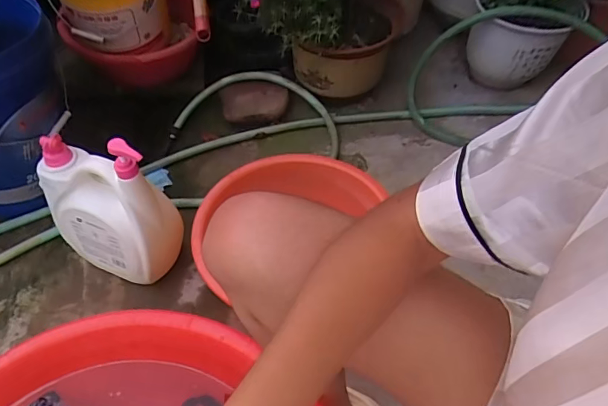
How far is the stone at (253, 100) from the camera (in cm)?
114.4
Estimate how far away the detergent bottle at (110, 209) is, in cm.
83.1
